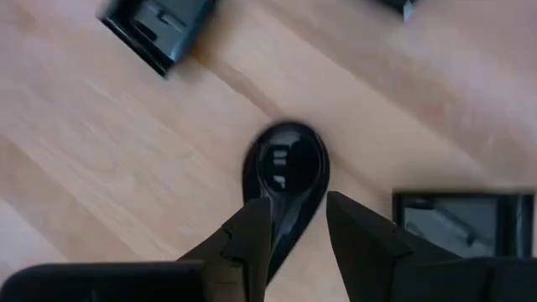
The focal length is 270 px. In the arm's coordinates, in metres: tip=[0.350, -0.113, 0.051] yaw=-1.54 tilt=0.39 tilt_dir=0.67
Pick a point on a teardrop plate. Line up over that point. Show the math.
Teardrop plate: at (285, 169)
Going straight down, the gripper lands at: (309, 184)
Error right in the picture ≈ -0.014 m
Error up in the picture ≈ 0.008 m
Picture right, in the arm's axes = (cos(yaw), sin(yaw)) = (cos(-1.54), sin(-1.54)) = (0.031, -1.000)
Picture up, in the arm's axes = (-sin(yaw), cos(yaw)) = (1.000, 0.031)
Move = error right * picture right + error up * picture up = -0.014 * (0.031, -1.000) + 0.008 * (1.000, 0.031) = (0.008, 0.014) m
New position = tip + move = (0.350, -0.113) + (0.008, 0.014) = (0.358, -0.099) m
Length of the move = sqrt(0.008^2 + 0.014^2) = 0.016 m
Lined up already (within 0.02 m)? 0.016 < 0.02, so yes
